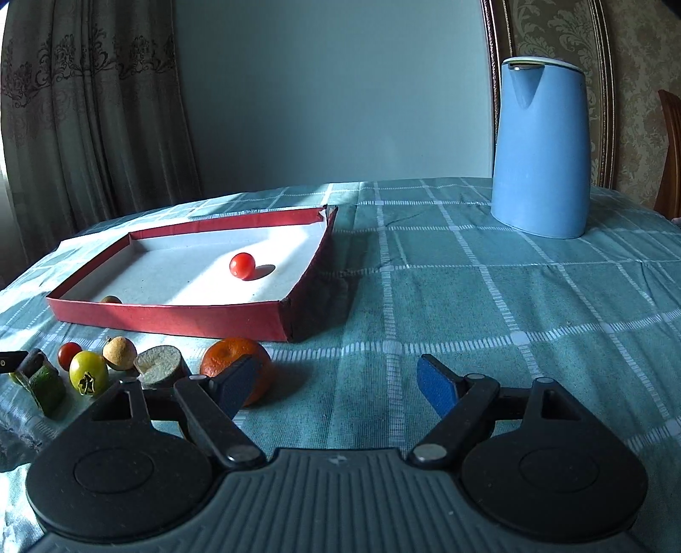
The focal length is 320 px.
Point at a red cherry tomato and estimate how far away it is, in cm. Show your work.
Location: (242, 266)
Opposite edges: (237, 276), (248, 253)
Apparent span = √((248 − 237)² + (276 − 253)²) = 25 px
Real span ≈ 2.5 cm
Distance = focal length × real span / apparent span = 320 × 2.5 / 25 = 32.0 cm
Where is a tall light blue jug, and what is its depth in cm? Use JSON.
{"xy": [542, 158], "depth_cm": 30.5}
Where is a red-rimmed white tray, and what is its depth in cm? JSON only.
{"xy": [173, 283], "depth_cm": 31.8}
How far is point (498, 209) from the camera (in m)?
0.390
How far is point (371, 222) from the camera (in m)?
0.405
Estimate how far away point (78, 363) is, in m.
0.171
